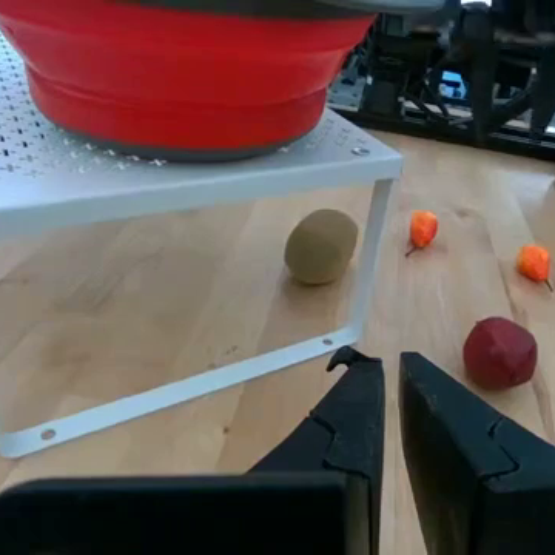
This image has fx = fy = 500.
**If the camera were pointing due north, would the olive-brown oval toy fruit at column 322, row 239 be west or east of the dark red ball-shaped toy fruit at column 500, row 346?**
west

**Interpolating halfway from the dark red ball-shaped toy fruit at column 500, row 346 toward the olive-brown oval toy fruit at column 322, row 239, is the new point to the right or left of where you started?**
left

